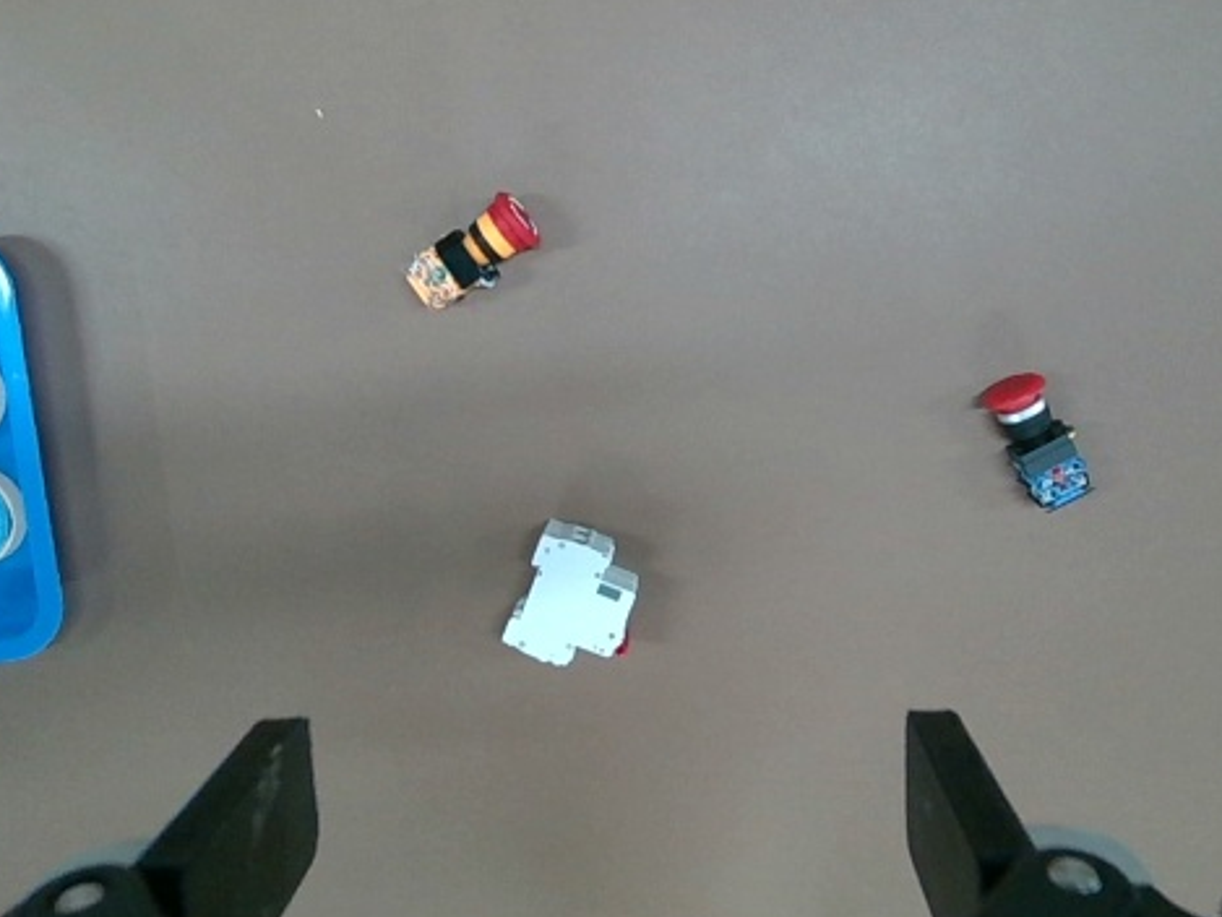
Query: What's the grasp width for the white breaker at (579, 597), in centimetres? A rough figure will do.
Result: 6 centimetres.
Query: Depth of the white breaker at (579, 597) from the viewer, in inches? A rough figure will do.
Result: 24 inches.
